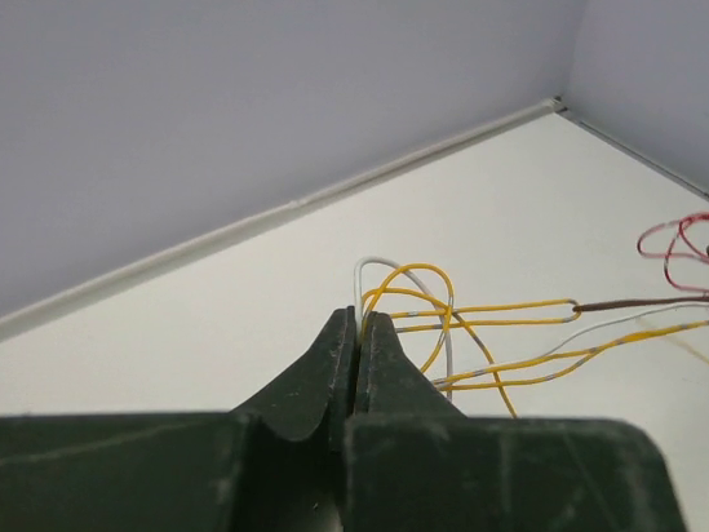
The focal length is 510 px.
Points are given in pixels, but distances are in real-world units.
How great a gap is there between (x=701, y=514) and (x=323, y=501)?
20.14 inches

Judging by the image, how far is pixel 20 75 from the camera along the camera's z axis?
47.7 centimetres

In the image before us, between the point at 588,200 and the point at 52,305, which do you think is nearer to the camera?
the point at 52,305

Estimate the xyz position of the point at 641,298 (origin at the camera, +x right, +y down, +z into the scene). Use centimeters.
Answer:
(34.5, 4.0, 58.7)

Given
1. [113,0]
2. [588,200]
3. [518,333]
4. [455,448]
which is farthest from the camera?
[588,200]

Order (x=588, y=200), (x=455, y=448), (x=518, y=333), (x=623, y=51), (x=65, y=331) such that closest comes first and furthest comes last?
(x=455, y=448), (x=518, y=333), (x=65, y=331), (x=588, y=200), (x=623, y=51)

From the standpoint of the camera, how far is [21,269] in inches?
23.54

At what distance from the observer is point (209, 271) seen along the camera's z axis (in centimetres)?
65.9

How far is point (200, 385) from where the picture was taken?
54.5 centimetres

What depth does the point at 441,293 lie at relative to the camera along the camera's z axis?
2.011 feet

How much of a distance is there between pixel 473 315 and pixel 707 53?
52.3cm

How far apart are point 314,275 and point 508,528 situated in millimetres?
619

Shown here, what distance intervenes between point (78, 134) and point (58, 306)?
0.737 feet

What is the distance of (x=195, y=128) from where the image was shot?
602mm

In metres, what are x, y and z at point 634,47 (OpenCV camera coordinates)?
(0.447, -0.349, 0.775)

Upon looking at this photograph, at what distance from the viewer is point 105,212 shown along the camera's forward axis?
0.609 metres

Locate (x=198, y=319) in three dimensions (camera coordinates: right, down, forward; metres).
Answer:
(-0.184, 0.063, 0.606)

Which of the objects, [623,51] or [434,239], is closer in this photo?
[434,239]

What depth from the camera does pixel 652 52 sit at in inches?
29.68

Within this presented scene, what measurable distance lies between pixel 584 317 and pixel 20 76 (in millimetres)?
630

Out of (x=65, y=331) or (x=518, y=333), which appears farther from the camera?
(x=65, y=331)

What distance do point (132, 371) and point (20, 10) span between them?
1.173 feet

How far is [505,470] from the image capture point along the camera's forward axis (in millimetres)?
31
